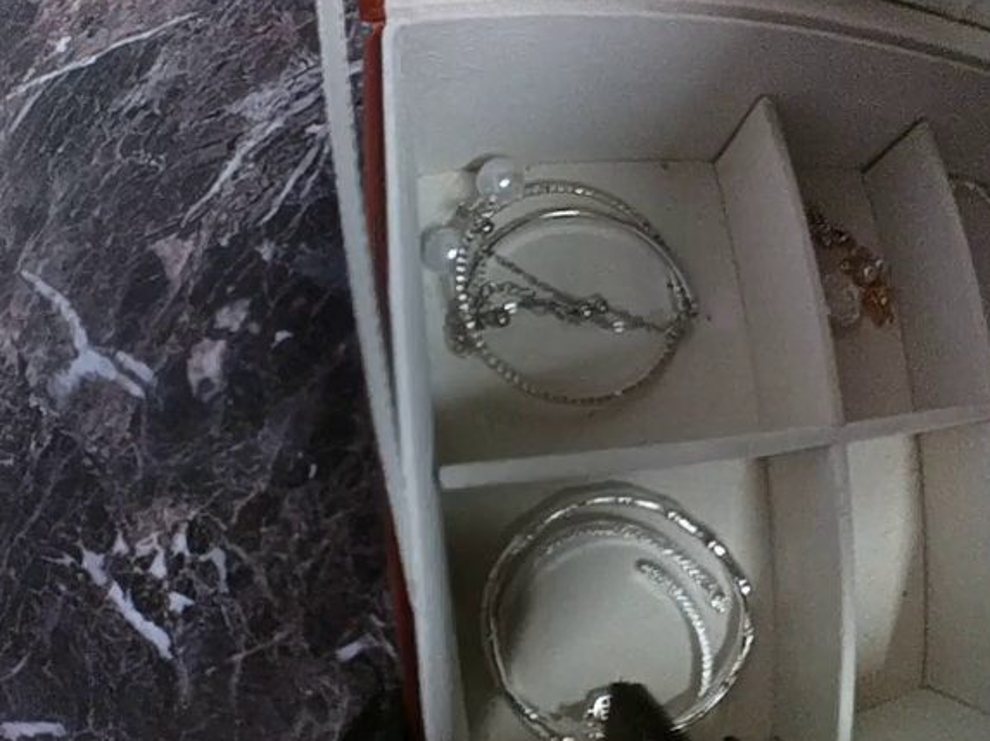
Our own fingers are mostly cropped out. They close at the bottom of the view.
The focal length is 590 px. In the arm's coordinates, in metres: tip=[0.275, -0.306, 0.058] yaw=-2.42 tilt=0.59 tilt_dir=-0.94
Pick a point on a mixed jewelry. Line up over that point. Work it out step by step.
Mixed jewelry: pixel (460, 249)
Where the gripper would land: (499, 655)
Gap right in the image ≈ -0.008 m
Gap up in the image ≈ 0.099 m
Image right, in the arm's axes = (cos(yaw), sin(yaw)) = (cos(-2.42), sin(-2.42)) = (-0.751, -0.661)
Image up, in the arm's axes = (-sin(yaw), cos(yaw)) = (0.661, -0.751)
Move = gap right * image right + gap up * image up = -0.008 * (-0.751, -0.661) + 0.099 * (0.661, -0.751) = (0.071, -0.069) m
Goal = tip + move = (0.275, -0.306) + (0.071, -0.069) = (0.346, -0.375) m
Distance to move = sqrt(0.071^2 + (-0.069)^2) = 0.099 m
Lined up to begin with (within 0.02 m)? 0.099 >= 0.02, so no
